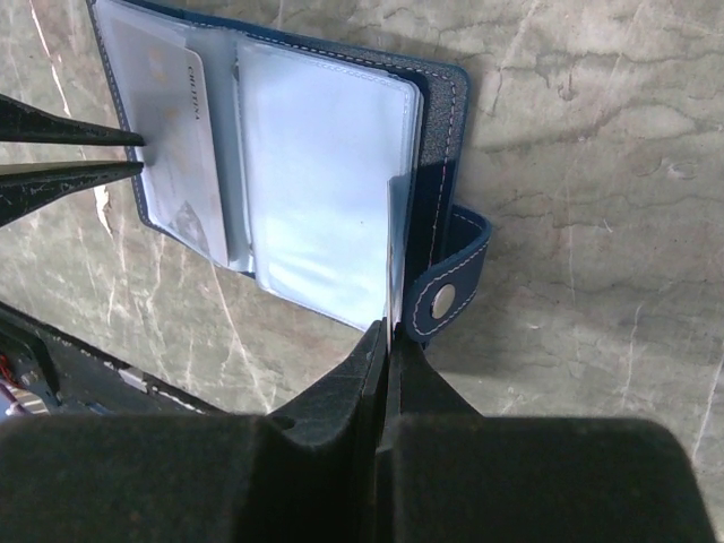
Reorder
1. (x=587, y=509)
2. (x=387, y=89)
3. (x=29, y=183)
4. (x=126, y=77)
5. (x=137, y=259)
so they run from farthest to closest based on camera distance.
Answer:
1. (x=137, y=259)
2. (x=126, y=77)
3. (x=29, y=183)
4. (x=387, y=89)
5. (x=587, y=509)

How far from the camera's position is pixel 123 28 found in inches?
7.12

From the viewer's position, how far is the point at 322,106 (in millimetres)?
150

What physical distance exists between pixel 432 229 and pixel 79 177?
12.7 cm

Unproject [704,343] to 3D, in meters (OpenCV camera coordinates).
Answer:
(0.095, 0.020, 0.127)

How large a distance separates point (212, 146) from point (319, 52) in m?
0.054

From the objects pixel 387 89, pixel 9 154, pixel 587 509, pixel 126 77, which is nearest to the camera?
pixel 587 509

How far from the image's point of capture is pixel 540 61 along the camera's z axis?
12.0cm

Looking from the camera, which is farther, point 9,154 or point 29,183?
point 9,154

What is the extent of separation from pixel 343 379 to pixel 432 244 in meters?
0.070

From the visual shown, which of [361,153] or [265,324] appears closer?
[361,153]

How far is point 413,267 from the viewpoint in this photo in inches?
6.27

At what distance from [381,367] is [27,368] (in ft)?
1.452

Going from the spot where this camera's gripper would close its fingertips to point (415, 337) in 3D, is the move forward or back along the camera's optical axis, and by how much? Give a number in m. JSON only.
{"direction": "back", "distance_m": 0.018}

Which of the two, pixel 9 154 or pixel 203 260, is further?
pixel 9 154

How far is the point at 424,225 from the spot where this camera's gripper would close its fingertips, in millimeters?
34

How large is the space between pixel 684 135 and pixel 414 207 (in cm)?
7.4

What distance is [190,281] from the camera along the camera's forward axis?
258 mm

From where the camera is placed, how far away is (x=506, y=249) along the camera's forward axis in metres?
0.149

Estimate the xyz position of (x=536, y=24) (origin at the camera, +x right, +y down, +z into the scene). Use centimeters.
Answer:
(4.3, -6.1, 11.7)

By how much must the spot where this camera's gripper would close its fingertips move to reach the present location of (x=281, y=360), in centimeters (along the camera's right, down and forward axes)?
(-4.9, 2.5, 9.7)

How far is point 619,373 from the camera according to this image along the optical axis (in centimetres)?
14.5

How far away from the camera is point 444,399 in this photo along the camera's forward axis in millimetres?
84

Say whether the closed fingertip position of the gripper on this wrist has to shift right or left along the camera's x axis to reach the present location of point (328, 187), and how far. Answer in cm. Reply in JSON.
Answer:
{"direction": "left", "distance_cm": 2.0}

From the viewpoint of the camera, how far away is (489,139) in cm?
13.6

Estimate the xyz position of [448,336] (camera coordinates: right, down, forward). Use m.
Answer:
(0.032, 0.024, 0.178)
